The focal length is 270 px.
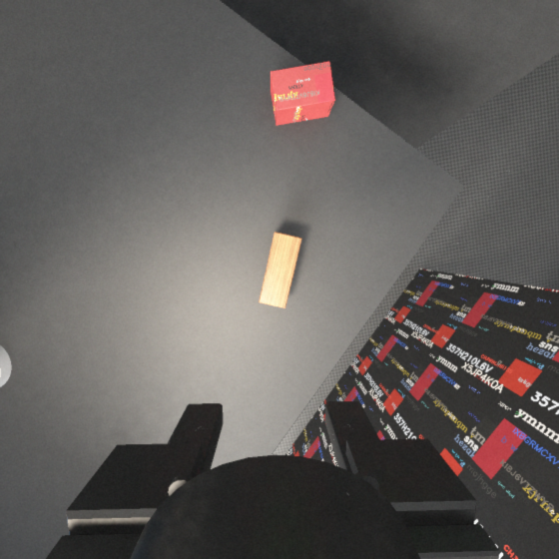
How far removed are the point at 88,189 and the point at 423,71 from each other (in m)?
0.691

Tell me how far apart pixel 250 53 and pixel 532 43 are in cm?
44.3

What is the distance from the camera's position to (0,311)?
413 mm

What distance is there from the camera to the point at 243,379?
43.7cm

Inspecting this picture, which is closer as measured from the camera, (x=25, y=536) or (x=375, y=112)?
(x=25, y=536)

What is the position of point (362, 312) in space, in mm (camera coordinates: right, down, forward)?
(133, 53, 428)

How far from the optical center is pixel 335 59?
2.278ft

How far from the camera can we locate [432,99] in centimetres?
62.6

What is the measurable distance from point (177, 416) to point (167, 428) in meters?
0.027

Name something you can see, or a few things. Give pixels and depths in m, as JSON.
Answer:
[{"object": "box", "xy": [301, 93], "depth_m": 0.343}, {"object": "block", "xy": [279, 270], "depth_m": 0.361}]

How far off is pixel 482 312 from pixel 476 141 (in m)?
0.723

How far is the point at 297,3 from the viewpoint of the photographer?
612mm

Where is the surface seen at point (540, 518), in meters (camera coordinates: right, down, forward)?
(0.376, 0.345, 0.388)

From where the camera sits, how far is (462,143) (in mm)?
1009

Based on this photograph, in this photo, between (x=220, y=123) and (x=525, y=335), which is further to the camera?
(x=525, y=335)

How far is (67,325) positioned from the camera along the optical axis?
418 millimetres

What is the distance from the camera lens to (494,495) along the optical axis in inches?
17.68

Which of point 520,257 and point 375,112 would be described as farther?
point 520,257
